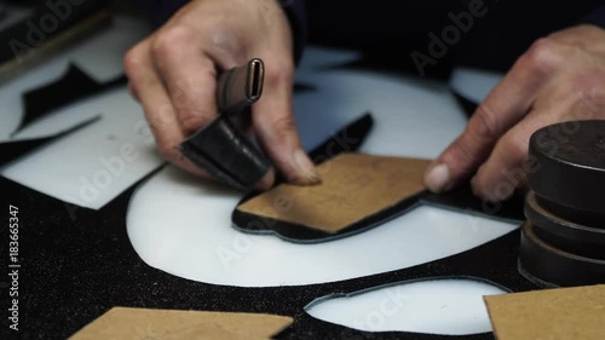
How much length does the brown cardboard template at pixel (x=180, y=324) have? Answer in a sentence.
Along its longest axis, the brown cardboard template at pixel (x=180, y=324) measures 12.7 centimetres.
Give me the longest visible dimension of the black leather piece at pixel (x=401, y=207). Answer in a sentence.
Judging from the image, the black leather piece at pixel (x=401, y=207) is about 20.2 centimetres long.
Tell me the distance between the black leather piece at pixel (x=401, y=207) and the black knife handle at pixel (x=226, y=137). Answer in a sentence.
The vector from the black leather piece at pixel (x=401, y=207) to the black knife handle at pixel (x=226, y=137) has a length of 13.2 centimetres.
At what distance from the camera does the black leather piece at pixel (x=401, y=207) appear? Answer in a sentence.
Looking through the camera, the black leather piece at pixel (x=401, y=207) is about 86.9 centimetres away.
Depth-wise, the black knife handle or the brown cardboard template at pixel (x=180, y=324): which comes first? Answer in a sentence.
Of the black knife handle and the brown cardboard template at pixel (x=180, y=324), the shallower in depth is the brown cardboard template.
